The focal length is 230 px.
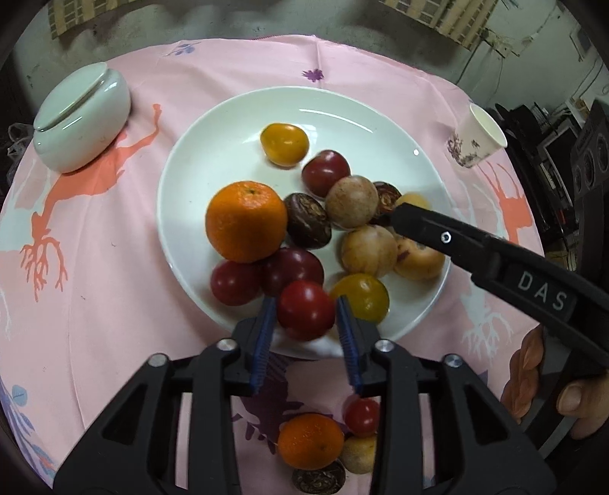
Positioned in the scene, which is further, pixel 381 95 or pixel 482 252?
pixel 381 95

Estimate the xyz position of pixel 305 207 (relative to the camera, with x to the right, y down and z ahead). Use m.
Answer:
(0.001, -0.024, 0.156)

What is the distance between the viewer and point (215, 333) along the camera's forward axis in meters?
0.147

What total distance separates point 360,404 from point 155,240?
0.644 ft

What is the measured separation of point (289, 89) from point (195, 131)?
4.37 inches

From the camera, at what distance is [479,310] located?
0.202 metres

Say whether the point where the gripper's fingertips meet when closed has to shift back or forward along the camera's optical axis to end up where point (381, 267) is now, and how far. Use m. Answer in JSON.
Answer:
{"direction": "forward", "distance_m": 0.026}

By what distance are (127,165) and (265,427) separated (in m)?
0.259

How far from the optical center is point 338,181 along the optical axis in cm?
16.3

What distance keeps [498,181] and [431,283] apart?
28.8cm

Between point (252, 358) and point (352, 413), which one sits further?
point (352, 413)

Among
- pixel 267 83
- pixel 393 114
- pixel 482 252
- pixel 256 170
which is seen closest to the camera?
pixel 482 252

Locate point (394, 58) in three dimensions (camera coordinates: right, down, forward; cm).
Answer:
(36.1, -74.1, 67.1)

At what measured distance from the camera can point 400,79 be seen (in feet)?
1.028

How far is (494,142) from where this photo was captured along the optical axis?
0.197m

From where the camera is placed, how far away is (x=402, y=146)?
0.225m

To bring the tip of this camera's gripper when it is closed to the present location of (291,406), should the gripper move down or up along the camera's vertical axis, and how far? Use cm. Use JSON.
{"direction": "down", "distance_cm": 8.6}

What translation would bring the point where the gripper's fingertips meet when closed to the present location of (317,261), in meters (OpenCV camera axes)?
(0.008, -0.023, 0.013)

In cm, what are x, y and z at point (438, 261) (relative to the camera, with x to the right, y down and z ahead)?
(10.5, 1.5, 16.2)

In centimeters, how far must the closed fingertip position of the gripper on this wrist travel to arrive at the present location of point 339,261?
6.3

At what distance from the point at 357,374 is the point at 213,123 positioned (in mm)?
215

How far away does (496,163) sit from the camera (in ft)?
0.993

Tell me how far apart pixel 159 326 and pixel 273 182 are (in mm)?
150

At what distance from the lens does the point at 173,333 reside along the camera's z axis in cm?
13.8

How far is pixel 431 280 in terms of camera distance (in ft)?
0.562

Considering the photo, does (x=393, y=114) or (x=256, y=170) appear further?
(x=393, y=114)

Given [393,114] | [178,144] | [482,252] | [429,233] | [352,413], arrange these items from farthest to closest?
1. [393,114]
2. [178,144]
3. [352,413]
4. [429,233]
5. [482,252]
